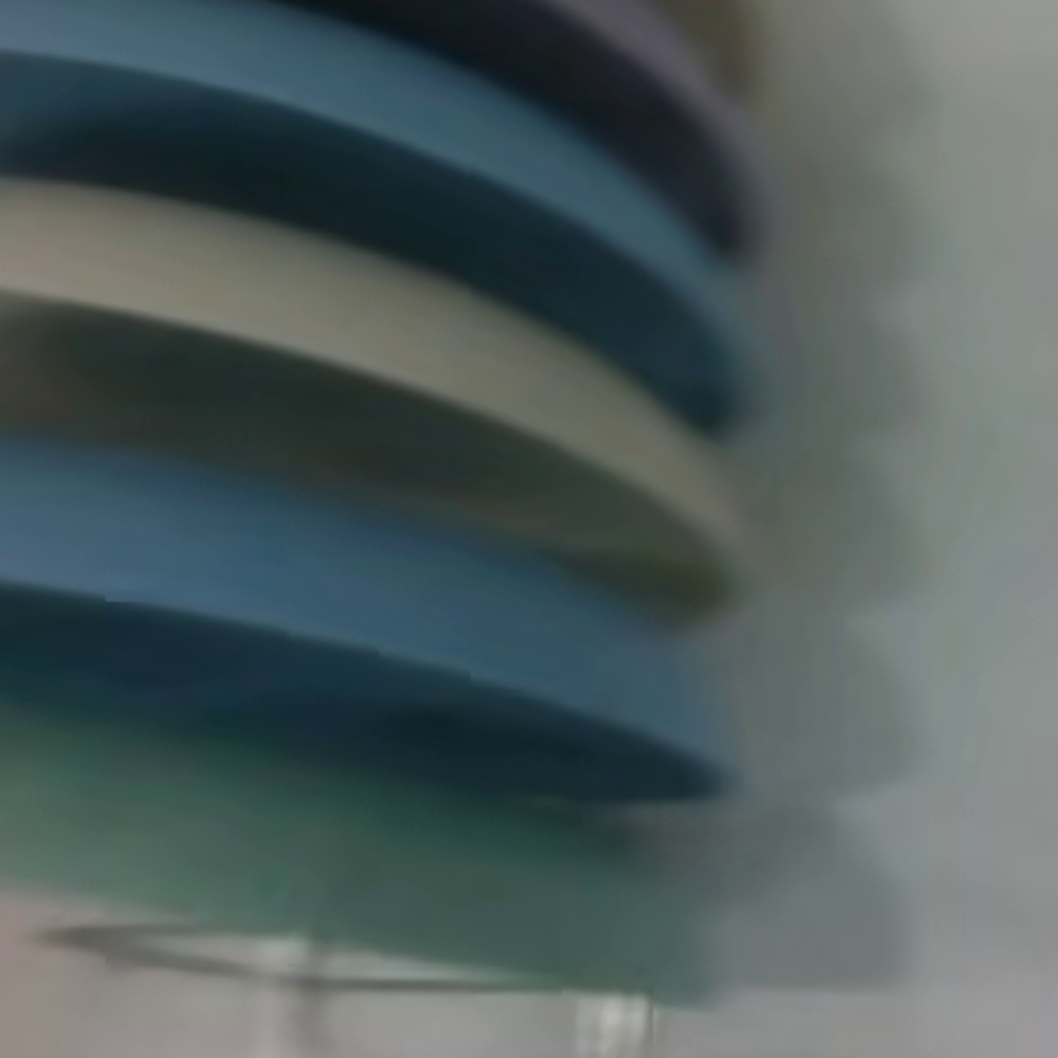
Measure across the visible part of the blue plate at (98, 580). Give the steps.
Physical span ≈ 3.7 cm
Opposite edges: (211, 730), (258, 483)
Span in the image = √((258 - 211)² + (730 - 483)²) = 251 px
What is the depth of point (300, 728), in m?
0.26
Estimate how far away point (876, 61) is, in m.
0.42
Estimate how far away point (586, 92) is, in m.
0.30
